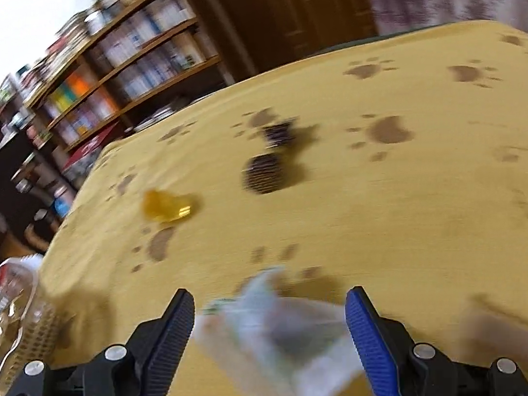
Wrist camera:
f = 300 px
After mirroring the image top-to-bottom, which would appear higher, the blurred white snack packet located at (x=287, y=352) or the dark candy located at (x=265, y=179)?
1. the blurred white snack packet
2. the dark candy
=> 1.
Is it true or false that the dark candy located at (x=265, y=179) lies on the side of the yellow wrapped candy located at (x=167, y=206) opposite the left?
1. false
2. true
=> 2.
To make 'the blurred white snack packet located at (x=287, y=352) is ___ the camera than the yellow wrapped candy located at (x=167, y=206)' false, which would you put in the blank, closer to or farther from?
1. farther from
2. closer to
=> 1.
If you removed whichever of the yellow wrapped candy located at (x=167, y=206) or the dark candy located at (x=265, y=179) is further left in the image, which would remain?
1. the yellow wrapped candy
2. the dark candy
=> 2.
Once the picture is rotated 180 degrees, which would have the smaller top-origin y pixel value, the yellow wrapped candy located at (x=167, y=206) or the blurred white snack packet located at (x=287, y=352)?
1. the yellow wrapped candy
2. the blurred white snack packet
=> 2.
